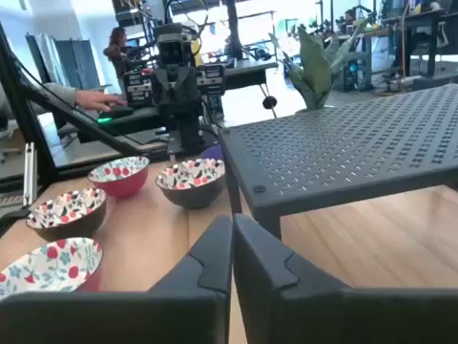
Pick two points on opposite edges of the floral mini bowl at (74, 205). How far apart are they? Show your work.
Real size ≈ 12.1 cm
Edges: (26, 219), (105, 210)
Apparent size = √((105 − 26)² + (219 − 210)²) = 80 px
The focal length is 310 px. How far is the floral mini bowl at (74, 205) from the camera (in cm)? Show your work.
Distance from the camera = focal length × real size / apparent size = 310 × 12.1 / 80 = 46.9 cm
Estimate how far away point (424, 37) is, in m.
3.681
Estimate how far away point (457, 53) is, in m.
4.061
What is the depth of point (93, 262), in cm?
34.4
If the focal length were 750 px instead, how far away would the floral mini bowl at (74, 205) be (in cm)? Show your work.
Distance from the camera = focal length × real size / apparent size = 750 × 12.1 / 80 = 113.4 cm
